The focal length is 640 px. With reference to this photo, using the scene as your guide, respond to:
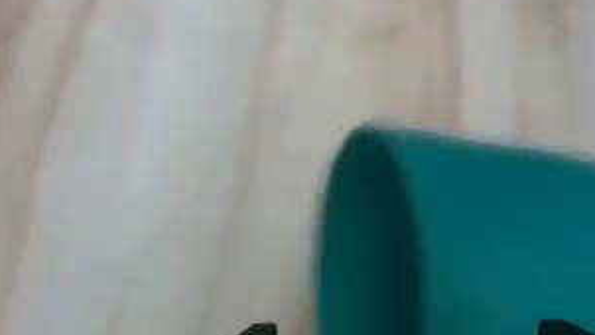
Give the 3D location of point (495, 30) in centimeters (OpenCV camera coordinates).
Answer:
(7.9, -5.4, 25.5)

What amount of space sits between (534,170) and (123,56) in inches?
5.67

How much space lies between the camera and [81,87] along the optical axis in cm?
21.7

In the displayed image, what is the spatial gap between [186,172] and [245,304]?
0.156 ft

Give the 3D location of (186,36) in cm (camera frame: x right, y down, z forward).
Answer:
(-3.8, -4.5, 23.3)

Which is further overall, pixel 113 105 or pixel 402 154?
pixel 113 105

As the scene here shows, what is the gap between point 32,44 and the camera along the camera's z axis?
0.733 feet

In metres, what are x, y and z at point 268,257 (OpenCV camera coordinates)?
(-0.008, 0.027, 0.194)

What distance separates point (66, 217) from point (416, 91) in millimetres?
126

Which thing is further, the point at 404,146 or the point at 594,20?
the point at 594,20

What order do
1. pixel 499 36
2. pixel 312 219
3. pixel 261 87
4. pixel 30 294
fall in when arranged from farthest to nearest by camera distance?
pixel 499 36, pixel 261 87, pixel 312 219, pixel 30 294

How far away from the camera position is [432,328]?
0.391 feet

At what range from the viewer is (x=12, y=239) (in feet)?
0.615

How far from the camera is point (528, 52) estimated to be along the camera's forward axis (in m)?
0.252

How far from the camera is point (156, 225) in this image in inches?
7.68

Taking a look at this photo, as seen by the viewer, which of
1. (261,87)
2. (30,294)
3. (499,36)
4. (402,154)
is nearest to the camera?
(402,154)

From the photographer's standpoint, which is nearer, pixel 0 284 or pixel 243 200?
pixel 0 284

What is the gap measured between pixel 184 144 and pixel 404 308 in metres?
0.091

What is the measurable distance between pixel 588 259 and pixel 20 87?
0.581 feet

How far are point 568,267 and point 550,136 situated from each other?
0.114 meters

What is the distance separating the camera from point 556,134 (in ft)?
0.761

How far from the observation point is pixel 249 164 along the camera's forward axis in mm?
210

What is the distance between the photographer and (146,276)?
0.610 ft
